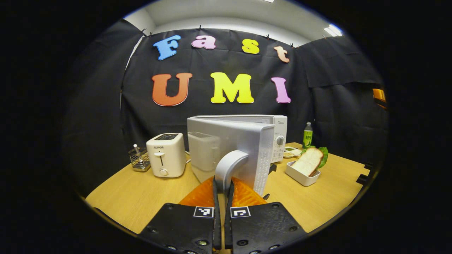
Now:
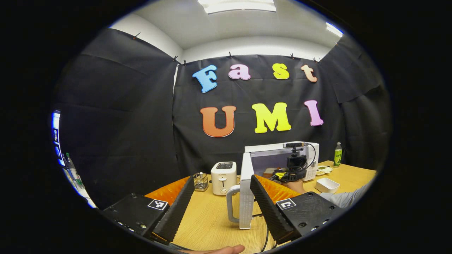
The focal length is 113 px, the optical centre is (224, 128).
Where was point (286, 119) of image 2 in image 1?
[248, 91]
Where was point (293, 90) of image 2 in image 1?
[260, 65]
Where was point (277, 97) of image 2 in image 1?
[242, 68]
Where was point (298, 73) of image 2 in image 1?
[269, 51]
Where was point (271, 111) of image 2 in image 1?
[232, 81]
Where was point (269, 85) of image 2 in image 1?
[234, 57]
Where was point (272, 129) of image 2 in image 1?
[231, 100]
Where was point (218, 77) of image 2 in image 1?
[179, 46]
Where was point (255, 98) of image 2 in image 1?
[216, 67]
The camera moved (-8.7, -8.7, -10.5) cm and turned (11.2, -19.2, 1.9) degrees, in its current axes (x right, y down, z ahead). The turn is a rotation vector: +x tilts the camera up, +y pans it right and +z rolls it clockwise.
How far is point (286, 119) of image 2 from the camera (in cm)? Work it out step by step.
Same point in image 1: (248, 91)
Lens distortion: too large to triangulate
Depth: about 89.8 cm
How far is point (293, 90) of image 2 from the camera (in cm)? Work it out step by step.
Same point in image 1: (260, 65)
Lens distortion: too large to triangulate
Depth: about 91.3 cm
